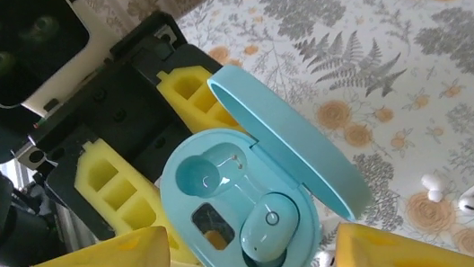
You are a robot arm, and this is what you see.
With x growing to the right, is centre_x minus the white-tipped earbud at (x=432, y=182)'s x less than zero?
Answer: yes
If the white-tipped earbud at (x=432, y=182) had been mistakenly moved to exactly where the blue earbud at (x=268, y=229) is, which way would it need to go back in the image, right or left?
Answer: right
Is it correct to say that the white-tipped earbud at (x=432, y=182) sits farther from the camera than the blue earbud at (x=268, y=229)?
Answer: yes
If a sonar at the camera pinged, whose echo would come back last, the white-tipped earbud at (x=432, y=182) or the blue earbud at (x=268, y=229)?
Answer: the white-tipped earbud
